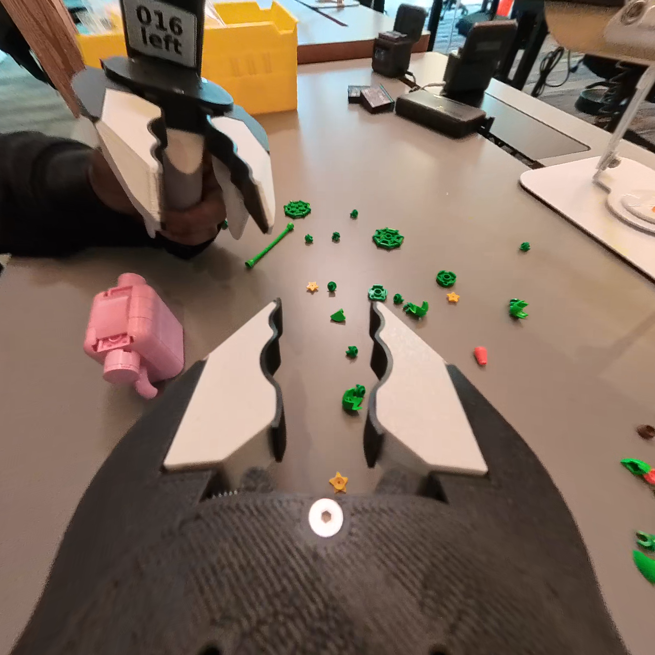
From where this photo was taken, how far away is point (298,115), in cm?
44.9 centimeters.

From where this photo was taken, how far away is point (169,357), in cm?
17.6 centimeters.

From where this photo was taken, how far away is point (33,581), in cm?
12.9 centimeters.

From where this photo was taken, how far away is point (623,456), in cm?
15.8 centimeters.

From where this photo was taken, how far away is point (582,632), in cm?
4.0 centimeters.

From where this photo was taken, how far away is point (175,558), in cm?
4.5 centimeters.

